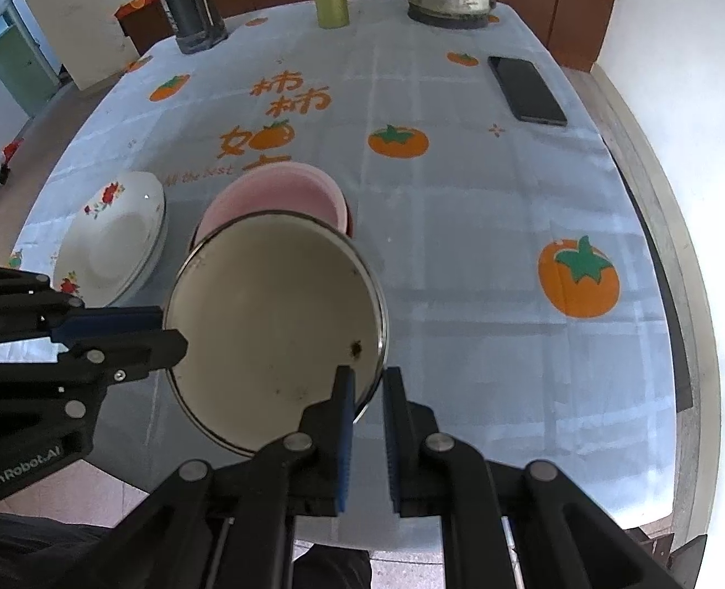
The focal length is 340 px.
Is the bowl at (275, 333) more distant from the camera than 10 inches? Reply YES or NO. NO
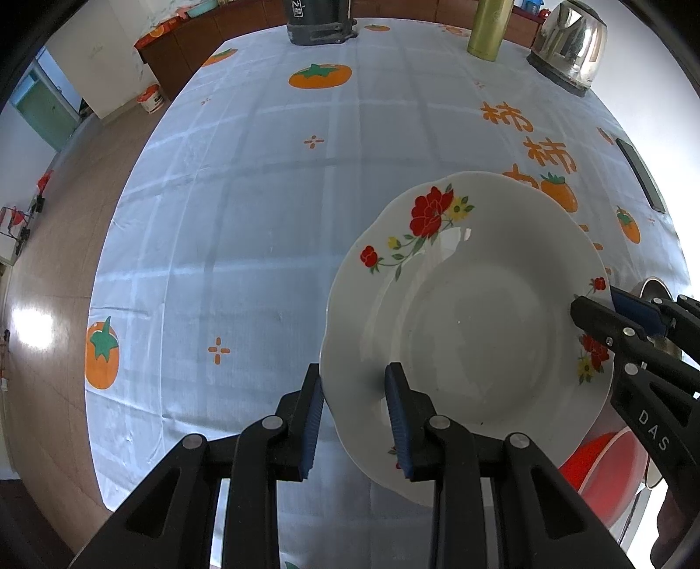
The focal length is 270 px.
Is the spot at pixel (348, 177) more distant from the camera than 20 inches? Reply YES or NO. NO
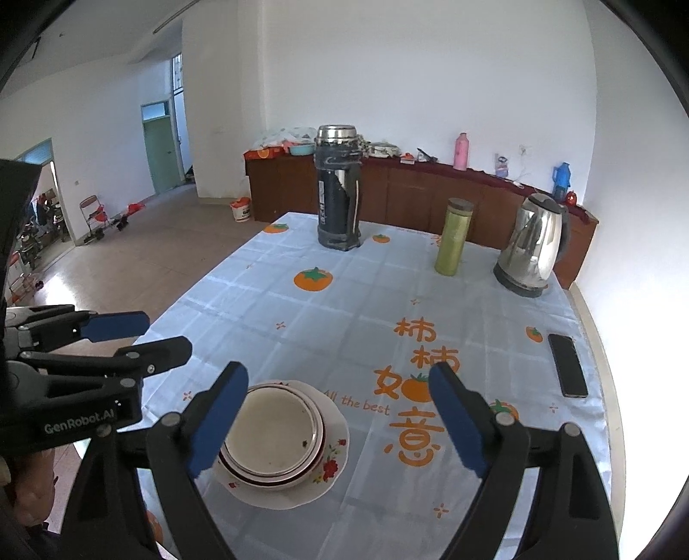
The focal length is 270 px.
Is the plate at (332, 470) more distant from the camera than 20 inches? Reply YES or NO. NO
